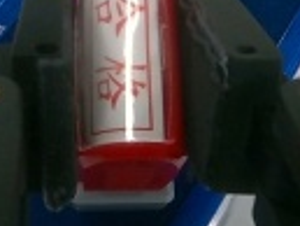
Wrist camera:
pixel (133, 15) camera distance: 103 mm
pixel (259, 12) camera distance: 149 mm
the red cylindrical stamp at (124, 68) camera distance: 100 mm
pixel (145, 143) camera distance: 98 mm
pixel (119, 124) camera distance: 98 mm
pixel (208, 38) camera distance: 92 mm
